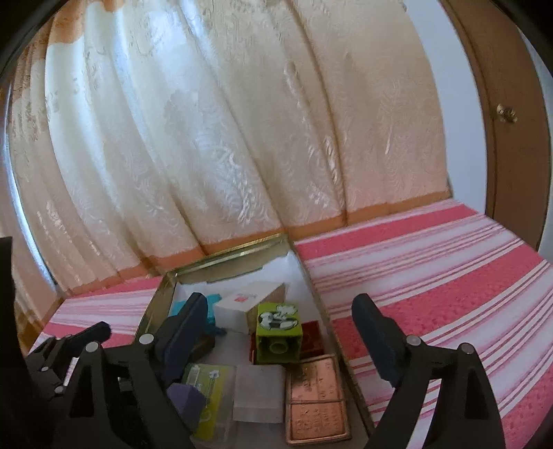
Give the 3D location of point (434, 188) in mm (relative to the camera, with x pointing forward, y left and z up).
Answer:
(338, -317, 99)

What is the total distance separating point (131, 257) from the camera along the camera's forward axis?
14.88 inches

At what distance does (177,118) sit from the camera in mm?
267

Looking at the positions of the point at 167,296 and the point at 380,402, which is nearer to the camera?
the point at 380,402

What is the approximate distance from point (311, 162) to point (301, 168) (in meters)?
0.019

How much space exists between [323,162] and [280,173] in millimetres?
70

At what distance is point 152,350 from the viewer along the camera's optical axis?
6.4 centimetres

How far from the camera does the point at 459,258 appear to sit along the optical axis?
20.8 centimetres

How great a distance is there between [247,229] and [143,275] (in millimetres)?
270

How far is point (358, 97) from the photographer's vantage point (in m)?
0.249

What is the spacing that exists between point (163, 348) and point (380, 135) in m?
0.366

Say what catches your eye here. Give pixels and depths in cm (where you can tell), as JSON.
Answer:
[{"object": "knob", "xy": [506, 114]}, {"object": "white box", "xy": [249, 304], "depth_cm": 18.7}, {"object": "red-and-white striped cloth", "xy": [432, 276], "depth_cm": 20.3}, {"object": "red block", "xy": [311, 337], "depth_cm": 16.1}, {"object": "copper tin", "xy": [315, 401], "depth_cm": 11.2}, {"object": "green card pack", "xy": [209, 390], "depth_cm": 12.8}]

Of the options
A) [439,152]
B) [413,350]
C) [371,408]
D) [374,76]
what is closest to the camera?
[413,350]

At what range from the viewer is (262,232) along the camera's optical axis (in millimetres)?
367

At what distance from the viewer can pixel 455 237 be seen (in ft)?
0.803

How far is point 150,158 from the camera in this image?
0.296 metres

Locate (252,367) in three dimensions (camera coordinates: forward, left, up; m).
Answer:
(0.138, 0.020, -0.098)

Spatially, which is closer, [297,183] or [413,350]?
[413,350]
